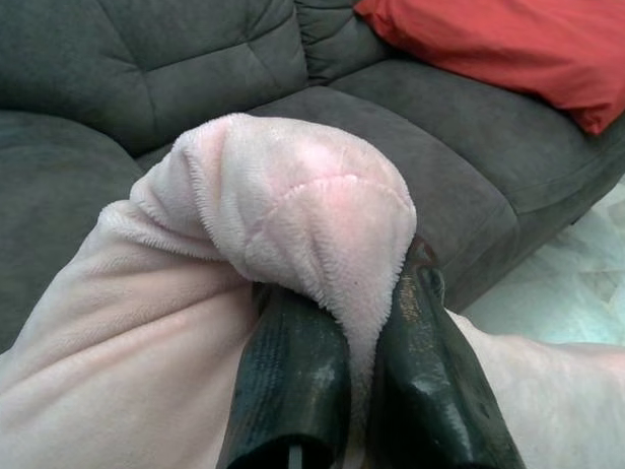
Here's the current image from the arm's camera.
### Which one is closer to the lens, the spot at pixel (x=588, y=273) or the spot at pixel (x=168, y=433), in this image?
The spot at pixel (x=168, y=433), by the look of it.

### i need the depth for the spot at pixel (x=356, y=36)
Somewhere near 95.2 centimeters.

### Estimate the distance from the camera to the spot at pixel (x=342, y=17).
Its depth is about 92.9 centimeters.

